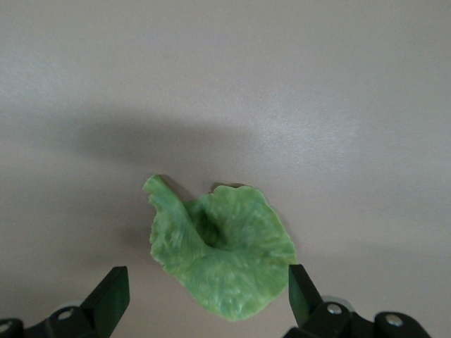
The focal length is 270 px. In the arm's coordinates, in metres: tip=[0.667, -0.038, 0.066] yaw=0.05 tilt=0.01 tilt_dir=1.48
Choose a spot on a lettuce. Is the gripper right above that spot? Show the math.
Lettuce: pixel (222, 253)
Where the gripper would land: (213, 235)
Error right in the picture ≈ 0.007 m
Error up in the picture ≈ -0.016 m
Picture right, in the arm's axes = (cos(yaw), sin(yaw)) = (cos(0.05), sin(0.05)) = (0.999, 0.050)
Picture up, in the arm's axes = (-sin(yaw), cos(yaw)) = (-0.050, 0.999)
Move = error right * picture right + error up * picture up = 0.007 * (0.999, 0.050) + (-0.016) * (-0.050, 0.999) = (0.008, -0.016) m
New position = tip + move = (0.667, -0.038) + (0.008, -0.016) = (0.675, -0.054) m
Length of the move = sqrt(0.008^2 + (-0.016)^2) = 0.018 m
Lined up (within 0.02 m)? 0.018 < 0.02, so yes
